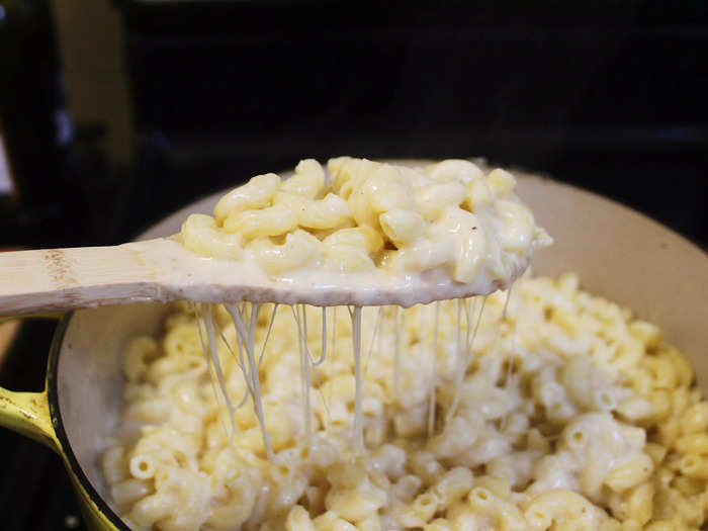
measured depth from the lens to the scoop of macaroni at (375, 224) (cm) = 26
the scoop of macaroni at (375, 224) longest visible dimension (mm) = 90
